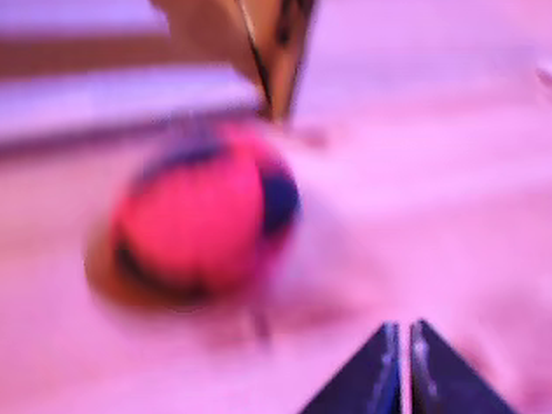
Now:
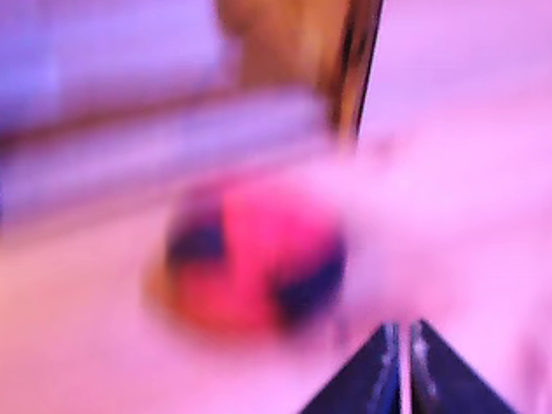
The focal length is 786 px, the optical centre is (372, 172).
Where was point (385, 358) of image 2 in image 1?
on the gripper
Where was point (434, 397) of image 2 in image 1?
on the gripper
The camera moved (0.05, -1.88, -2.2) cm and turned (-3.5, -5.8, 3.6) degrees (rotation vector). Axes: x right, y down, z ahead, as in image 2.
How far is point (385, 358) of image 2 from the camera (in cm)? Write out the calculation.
Same point in image 1: it moves with the camera, so can't triangulate
Depth ≈ 11.2 cm
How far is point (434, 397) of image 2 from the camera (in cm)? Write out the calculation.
Same point in image 1: it moves with the camera, so can't triangulate
Depth ≈ 10.0 cm
